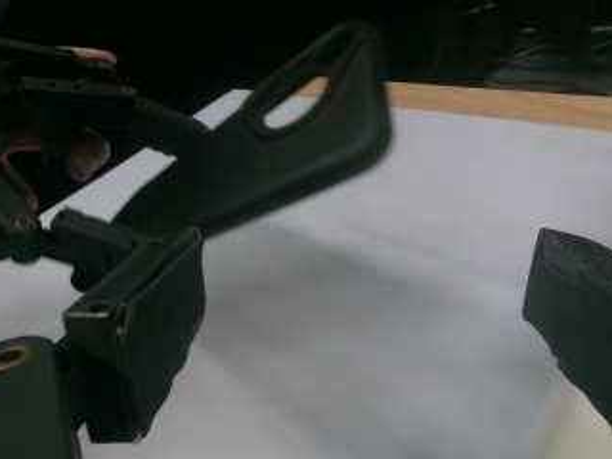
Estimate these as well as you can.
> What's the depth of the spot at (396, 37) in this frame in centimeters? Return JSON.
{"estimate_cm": 147.4}
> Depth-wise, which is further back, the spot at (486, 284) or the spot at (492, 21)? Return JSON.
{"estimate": "spot at (492, 21)"}
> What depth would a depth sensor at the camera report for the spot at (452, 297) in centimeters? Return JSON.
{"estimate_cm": 26.7}
